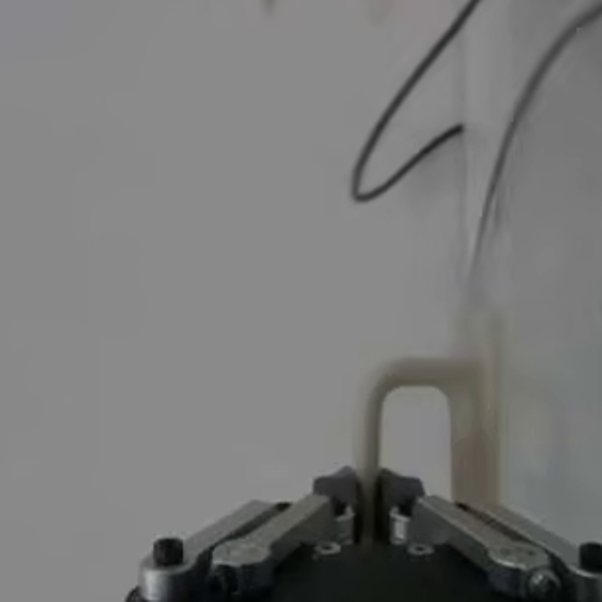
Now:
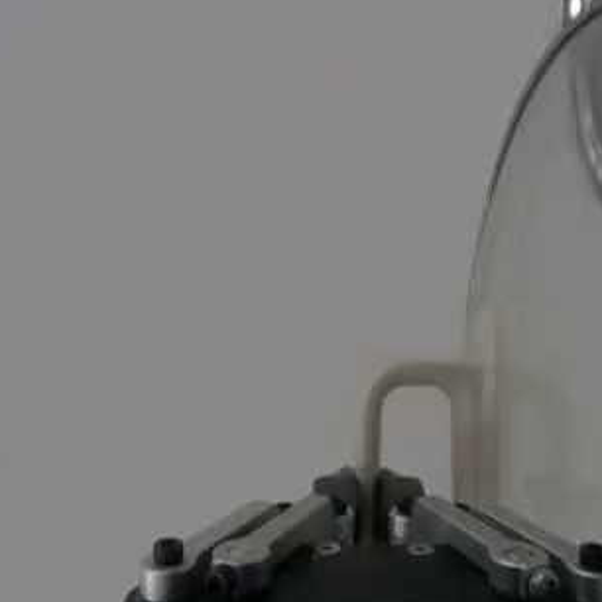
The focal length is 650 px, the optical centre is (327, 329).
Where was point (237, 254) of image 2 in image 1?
[7, 77]
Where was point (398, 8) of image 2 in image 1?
out of view
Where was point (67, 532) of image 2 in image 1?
out of view
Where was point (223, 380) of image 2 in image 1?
out of view
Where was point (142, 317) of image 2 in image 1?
out of view
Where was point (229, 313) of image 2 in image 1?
[0, 128]
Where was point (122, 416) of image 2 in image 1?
out of view
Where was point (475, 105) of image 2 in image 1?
out of view
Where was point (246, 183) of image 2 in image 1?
[17, 15]
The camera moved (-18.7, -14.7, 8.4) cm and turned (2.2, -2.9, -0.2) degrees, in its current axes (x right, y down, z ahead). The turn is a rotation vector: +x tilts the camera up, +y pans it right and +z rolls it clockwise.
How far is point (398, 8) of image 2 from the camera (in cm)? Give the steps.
Same point in image 1: out of view, so can't triangulate
Depth by eye ≈ 55.0 cm
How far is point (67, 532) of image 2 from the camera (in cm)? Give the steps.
Same point in image 1: out of view, so can't triangulate
Depth by eye ≈ 50.8 cm
